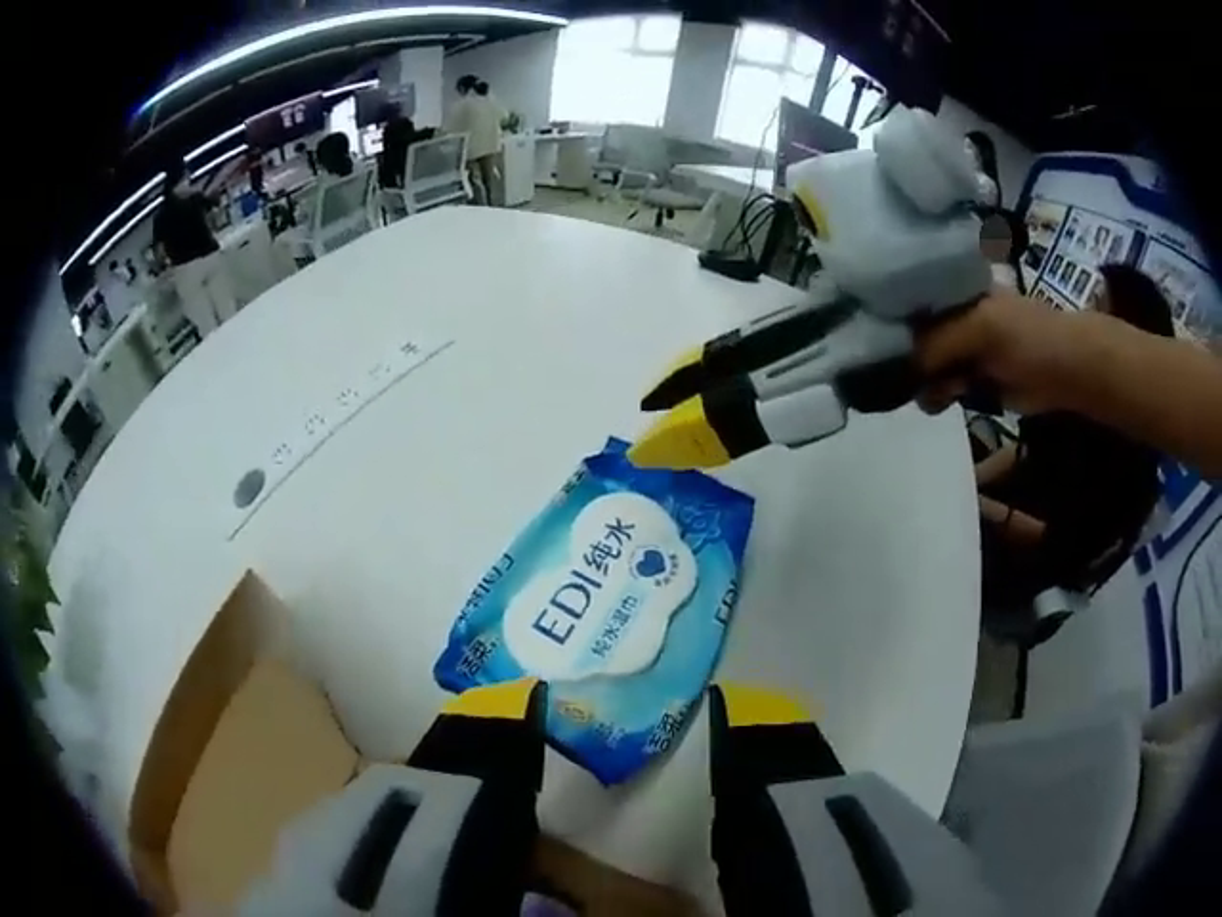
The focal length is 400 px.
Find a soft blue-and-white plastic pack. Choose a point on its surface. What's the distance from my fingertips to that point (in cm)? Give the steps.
Where the fingertips would meet: at (621, 651), depth ≈ 12.4 cm
Soft blue-and-white plastic pack: at (604, 602), depth ≈ 18.5 cm
Ahead = object depth − fingertip depth = 18.5 − 12.4 = 6.1 cm
Right of the fingertips ≈ -0.9 cm
Down from the fingertips ≈ 0.0 cm
Total distance = √(ahead² + right² + down²) = √(6.1² + (-0.9)² + 0.0²) = 6.2 cm
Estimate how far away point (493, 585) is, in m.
0.186
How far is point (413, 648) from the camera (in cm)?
19.5
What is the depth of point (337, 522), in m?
0.232
